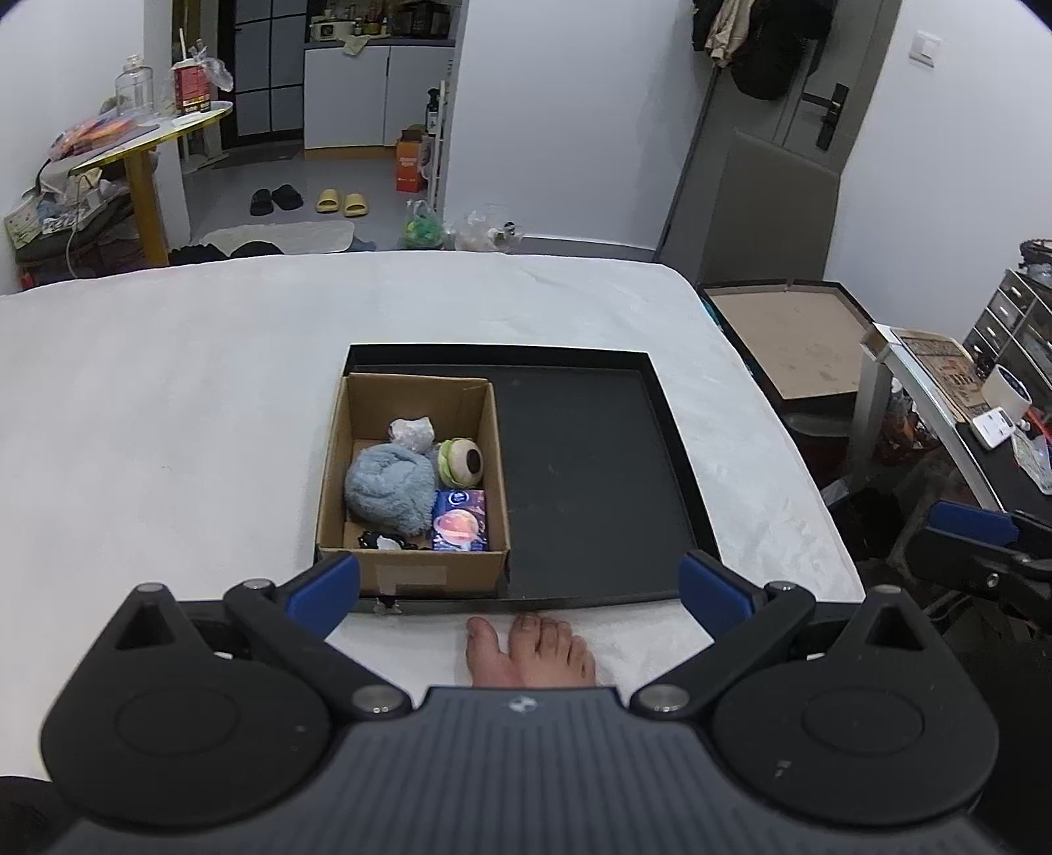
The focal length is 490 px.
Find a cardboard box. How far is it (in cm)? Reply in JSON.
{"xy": [458, 405], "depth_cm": 52.8}
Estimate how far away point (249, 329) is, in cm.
68.2
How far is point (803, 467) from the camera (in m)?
0.64
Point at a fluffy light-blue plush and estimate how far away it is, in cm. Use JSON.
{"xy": [388, 485], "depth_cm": 43.9}
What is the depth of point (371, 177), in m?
2.27
